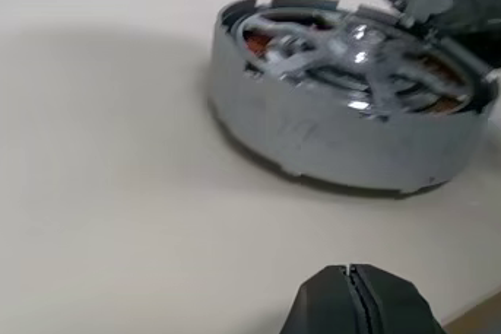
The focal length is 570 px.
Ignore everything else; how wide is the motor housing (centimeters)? about 8 centimetres
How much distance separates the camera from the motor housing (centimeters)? about 14 centimetres
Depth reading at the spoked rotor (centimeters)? about 17 centimetres
